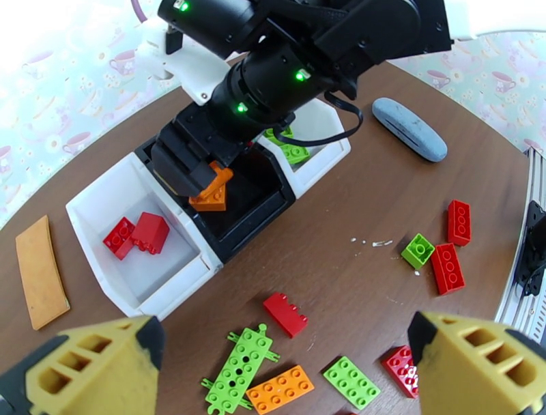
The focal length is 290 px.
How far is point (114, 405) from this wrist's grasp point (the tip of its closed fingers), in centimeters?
6.3

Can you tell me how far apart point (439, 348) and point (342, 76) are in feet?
0.51

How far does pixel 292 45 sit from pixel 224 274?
0.862 feet

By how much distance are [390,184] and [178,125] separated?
1.035ft

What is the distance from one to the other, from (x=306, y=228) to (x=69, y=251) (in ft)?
1.15

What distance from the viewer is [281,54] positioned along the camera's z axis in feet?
0.54

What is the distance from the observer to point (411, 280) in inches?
12.80

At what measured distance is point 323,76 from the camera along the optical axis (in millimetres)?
165

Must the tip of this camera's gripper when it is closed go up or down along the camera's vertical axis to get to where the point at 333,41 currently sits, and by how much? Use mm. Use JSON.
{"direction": "up", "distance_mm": 130}

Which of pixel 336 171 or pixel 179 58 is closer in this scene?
pixel 179 58

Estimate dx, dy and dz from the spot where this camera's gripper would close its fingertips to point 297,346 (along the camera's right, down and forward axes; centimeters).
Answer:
(1.8, 11.4, 19.3)

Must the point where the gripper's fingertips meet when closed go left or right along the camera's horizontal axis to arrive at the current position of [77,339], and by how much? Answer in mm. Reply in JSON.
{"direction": "left", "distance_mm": 62}

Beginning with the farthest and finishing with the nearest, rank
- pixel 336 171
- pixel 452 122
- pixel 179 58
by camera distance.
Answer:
pixel 452 122 → pixel 336 171 → pixel 179 58

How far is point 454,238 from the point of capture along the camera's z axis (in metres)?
0.34

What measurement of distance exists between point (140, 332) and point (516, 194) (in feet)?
2.01

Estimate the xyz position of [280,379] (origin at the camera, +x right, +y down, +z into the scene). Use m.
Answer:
(0.001, 0.180, 0.243)

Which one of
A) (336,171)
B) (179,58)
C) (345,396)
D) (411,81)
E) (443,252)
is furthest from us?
(411,81)

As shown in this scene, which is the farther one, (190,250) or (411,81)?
(411,81)

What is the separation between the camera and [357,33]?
125 millimetres

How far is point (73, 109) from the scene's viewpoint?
40.4 cm

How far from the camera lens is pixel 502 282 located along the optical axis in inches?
12.36

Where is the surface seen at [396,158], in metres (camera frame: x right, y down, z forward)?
(0.192, -0.066, 0.441)

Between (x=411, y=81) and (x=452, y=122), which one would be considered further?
(x=411, y=81)

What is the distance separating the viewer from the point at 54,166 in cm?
42.8

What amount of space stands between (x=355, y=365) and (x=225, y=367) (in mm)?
142

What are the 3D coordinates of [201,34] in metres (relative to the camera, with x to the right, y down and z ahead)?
(-0.048, -0.102, 0.151)

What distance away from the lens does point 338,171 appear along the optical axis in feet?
1.38
